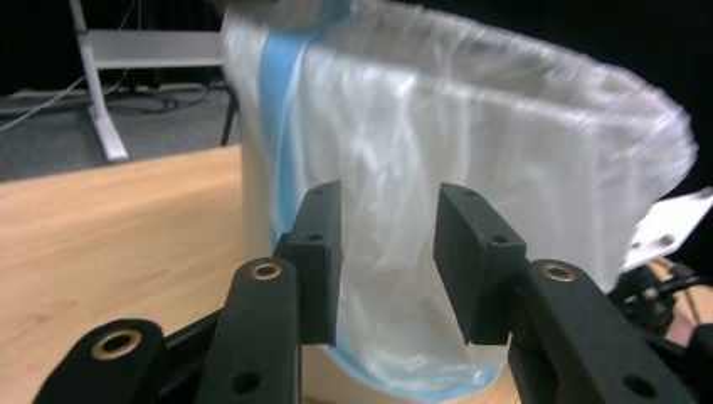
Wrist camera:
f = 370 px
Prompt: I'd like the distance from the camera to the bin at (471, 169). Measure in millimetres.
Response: 132

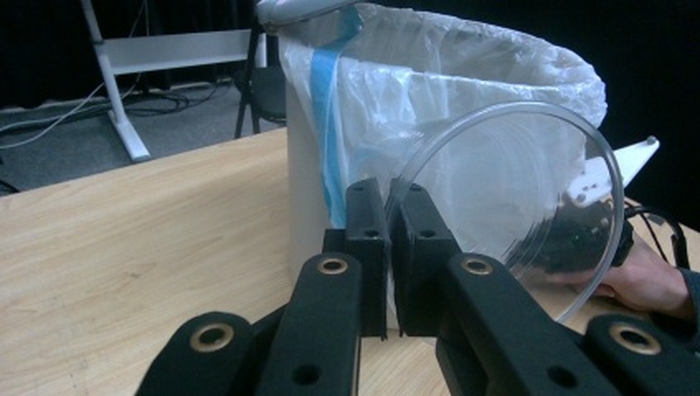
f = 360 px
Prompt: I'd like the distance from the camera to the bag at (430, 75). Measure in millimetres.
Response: 181

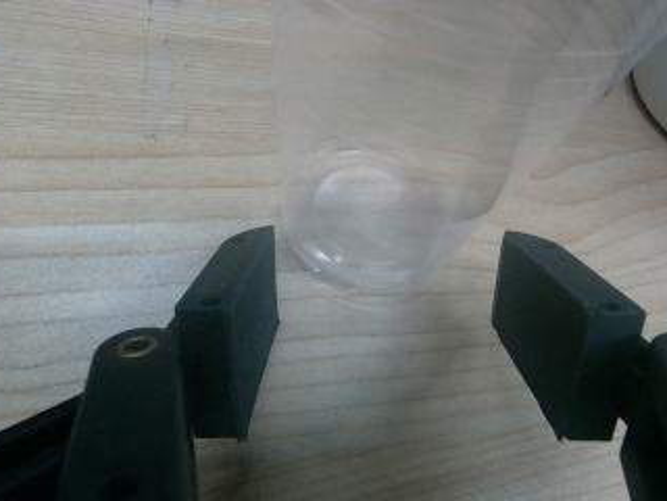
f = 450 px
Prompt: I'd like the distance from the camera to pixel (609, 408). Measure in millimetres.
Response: 72

